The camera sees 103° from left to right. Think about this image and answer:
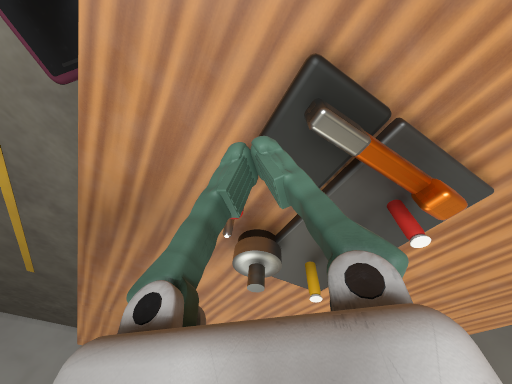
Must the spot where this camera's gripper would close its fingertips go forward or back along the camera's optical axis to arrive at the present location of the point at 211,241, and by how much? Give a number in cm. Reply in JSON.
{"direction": "back", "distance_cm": 3.9}

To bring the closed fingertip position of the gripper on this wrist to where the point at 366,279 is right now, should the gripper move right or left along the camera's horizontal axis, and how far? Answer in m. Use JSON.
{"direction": "right", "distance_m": 0.029}

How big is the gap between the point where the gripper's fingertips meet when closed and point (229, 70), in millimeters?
198

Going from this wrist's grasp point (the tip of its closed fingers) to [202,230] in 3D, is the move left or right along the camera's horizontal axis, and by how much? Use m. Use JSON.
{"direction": "left", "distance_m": 0.022}

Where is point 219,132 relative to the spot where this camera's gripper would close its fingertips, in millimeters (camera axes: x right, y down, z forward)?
(-57, -73, 192)

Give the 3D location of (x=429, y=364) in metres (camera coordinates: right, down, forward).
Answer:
(0.026, 0.026, 0.031)

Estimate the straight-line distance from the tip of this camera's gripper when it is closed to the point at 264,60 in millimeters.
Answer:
195

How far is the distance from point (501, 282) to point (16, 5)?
5.328 feet

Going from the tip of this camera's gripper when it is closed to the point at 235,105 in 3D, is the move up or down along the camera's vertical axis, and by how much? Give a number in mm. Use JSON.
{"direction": "up", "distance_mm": 104}

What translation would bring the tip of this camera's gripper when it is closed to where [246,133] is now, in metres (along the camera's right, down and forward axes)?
(-0.014, -0.071, 0.191)

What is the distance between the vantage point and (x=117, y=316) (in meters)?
0.866

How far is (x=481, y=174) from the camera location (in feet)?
1.146

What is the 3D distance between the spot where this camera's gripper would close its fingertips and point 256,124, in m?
0.199

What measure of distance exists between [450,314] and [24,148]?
2.232 metres

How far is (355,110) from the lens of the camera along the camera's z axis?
266mm

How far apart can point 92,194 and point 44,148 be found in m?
1.254

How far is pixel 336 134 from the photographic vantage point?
236 mm

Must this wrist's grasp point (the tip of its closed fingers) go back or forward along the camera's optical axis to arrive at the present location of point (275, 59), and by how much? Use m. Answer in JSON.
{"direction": "forward", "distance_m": 0.127}

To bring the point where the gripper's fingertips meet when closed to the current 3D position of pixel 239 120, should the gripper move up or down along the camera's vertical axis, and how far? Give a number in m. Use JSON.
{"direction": "up", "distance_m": 0.087}

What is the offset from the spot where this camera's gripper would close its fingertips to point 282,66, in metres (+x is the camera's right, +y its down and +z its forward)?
(0.035, -0.141, 0.131)
